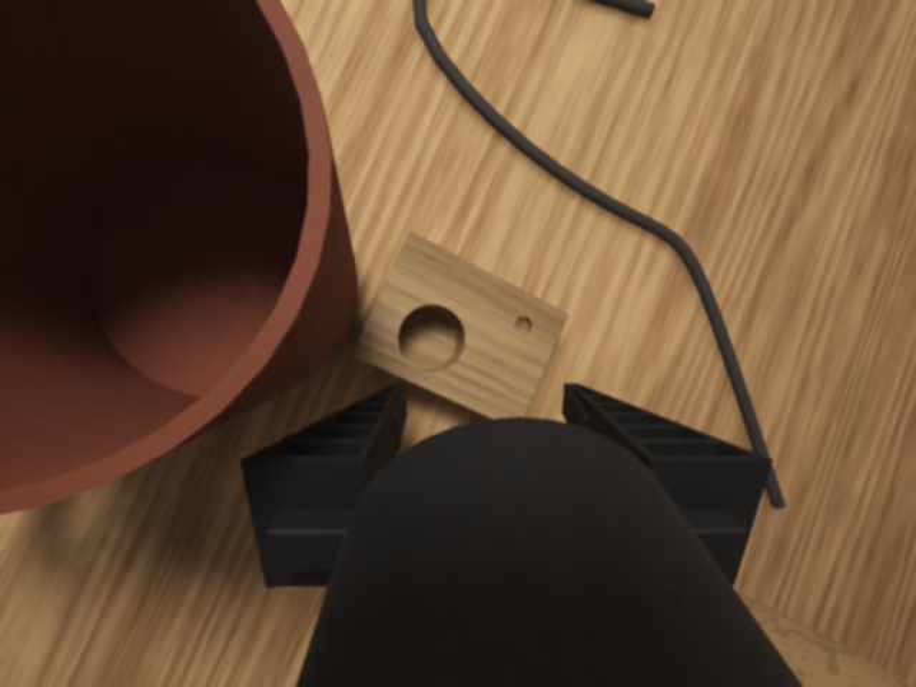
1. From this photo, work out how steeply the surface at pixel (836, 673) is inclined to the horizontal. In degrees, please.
89
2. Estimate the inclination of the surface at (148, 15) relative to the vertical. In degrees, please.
0
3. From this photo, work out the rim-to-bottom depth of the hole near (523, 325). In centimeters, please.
0.3
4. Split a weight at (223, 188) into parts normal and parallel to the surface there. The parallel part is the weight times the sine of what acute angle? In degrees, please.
0
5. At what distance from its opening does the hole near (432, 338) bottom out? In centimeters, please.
1.7
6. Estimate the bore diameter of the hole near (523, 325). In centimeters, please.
0.7
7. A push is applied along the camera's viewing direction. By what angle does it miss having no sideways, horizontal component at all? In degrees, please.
11
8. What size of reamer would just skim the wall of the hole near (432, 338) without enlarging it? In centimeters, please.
2.4
